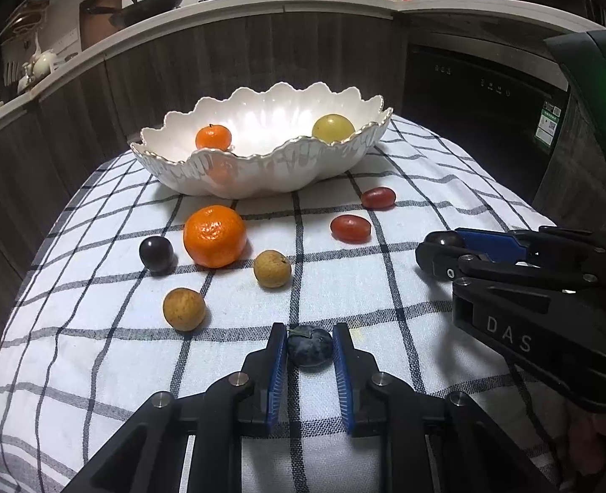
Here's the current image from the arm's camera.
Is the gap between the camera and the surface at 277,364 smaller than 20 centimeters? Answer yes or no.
yes
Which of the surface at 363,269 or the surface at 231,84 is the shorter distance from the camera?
surface at 363,269
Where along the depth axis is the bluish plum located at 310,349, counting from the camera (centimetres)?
10.8
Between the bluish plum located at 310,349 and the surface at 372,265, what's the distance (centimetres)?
8.0
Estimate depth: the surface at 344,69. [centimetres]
70.7
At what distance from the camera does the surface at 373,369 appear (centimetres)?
8.0
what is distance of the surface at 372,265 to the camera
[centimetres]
16.6
